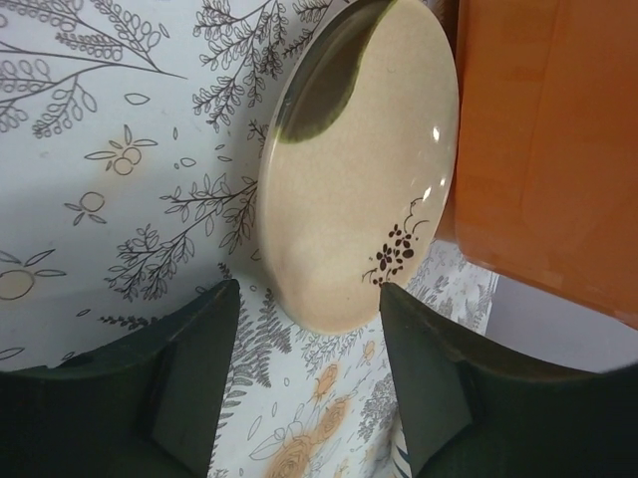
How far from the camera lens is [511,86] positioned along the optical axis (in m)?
0.19

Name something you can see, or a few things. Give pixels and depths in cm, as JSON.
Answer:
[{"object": "smooth orange tub", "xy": [538, 149], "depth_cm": 19.2}]

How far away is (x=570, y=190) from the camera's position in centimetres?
18.9

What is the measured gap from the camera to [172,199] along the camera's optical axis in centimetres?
12.3

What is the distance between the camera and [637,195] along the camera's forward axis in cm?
16.9

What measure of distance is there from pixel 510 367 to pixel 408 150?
16.6 centimetres

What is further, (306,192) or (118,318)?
(306,192)

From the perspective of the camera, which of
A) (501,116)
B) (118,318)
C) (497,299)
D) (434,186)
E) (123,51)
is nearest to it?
(123,51)

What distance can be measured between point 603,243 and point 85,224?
21.9 centimetres

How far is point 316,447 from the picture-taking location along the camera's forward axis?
24.7 centimetres

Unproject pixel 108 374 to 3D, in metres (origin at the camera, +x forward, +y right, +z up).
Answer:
(0.059, -0.031, -0.020)

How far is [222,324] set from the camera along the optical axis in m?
0.12

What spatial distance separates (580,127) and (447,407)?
0.16 metres

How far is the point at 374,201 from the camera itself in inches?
8.23

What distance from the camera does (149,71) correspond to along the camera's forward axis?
0.11 m

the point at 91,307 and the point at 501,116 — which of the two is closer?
the point at 91,307

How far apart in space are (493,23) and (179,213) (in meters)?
0.17

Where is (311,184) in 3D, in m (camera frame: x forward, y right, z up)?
(0.167, 0.000, 0.025)
